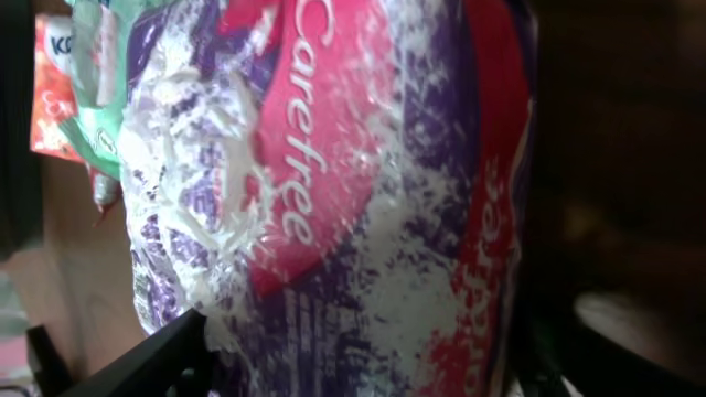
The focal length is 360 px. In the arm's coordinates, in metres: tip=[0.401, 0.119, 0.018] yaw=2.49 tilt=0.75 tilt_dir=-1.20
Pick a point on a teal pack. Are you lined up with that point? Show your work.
Teal pack: at (104, 18)
Going straight down, the gripper lands at: (349, 328)
Gap right in the picture ≈ -0.116 m
Gap up in the picture ≈ 0.104 m
Picture right, in the arm's axes = (cos(yaw), sin(yaw)) = (cos(2.49), sin(2.49)) = (-0.795, 0.606)
Picture up, in the arm's axes = (-sin(yaw), cos(yaw)) = (-0.606, -0.795)
Move = gap right * picture right + gap up * picture up = -0.116 * (-0.795, 0.606) + 0.104 * (-0.606, -0.795) = (0.029, -0.153) m
New position = tip + move = (0.401, 0.119) + (0.029, -0.153) = (0.430, -0.034) m
Length of the move = sqrt(0.029^2 + (-0.153)^2) = 0.156 m
Lined up (within 0.02 m)? 0.156 >= 0.02, so no
